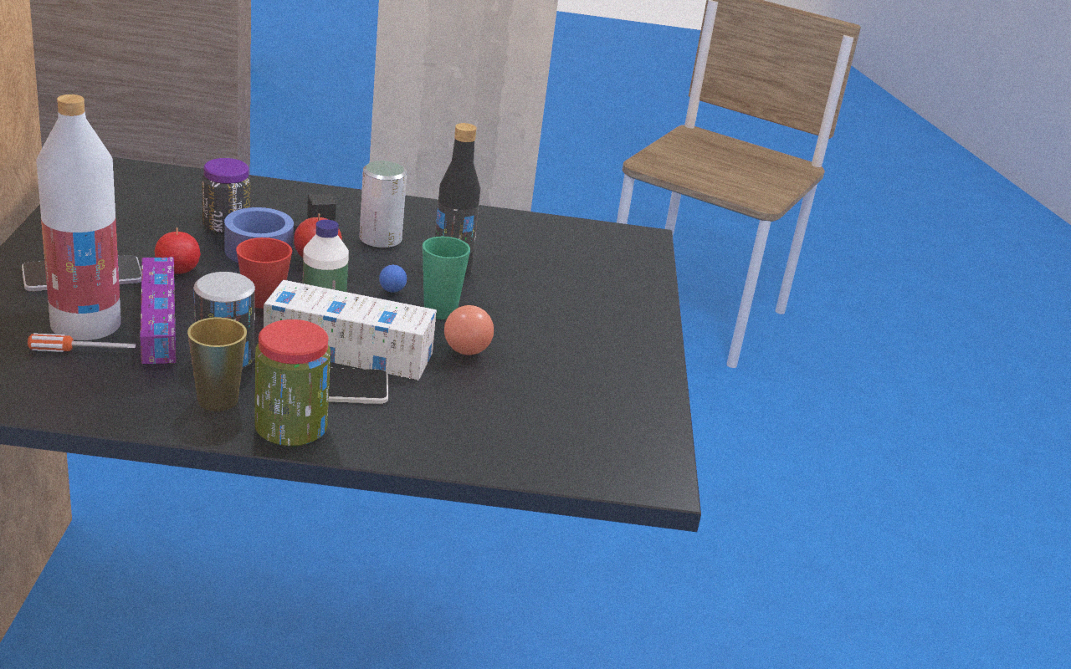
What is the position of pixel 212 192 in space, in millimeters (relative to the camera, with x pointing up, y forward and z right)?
(212, 1896, -484)

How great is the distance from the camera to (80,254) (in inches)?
61.86

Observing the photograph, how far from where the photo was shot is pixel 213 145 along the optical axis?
149.78 inches

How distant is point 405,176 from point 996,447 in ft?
6.32

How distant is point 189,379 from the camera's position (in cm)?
158.6

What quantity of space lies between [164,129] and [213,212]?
2023 mm

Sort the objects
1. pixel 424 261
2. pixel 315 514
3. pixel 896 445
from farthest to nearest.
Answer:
1. pixel 896 445
2. pixel 315 514
3. pixel 424 261

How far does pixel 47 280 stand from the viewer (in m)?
1.61

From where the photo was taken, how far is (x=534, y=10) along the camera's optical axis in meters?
3.40

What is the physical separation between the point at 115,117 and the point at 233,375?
8.293 feet

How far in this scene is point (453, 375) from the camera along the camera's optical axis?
166.7 centimetres

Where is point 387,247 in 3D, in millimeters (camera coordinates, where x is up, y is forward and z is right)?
(135, 1950, -227)

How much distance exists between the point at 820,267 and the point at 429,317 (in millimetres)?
2537

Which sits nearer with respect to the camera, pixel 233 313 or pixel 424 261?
pixel 233 313

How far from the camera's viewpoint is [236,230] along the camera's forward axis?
6.050 ft

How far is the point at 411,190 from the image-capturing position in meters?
3.69

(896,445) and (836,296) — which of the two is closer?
(896,445)
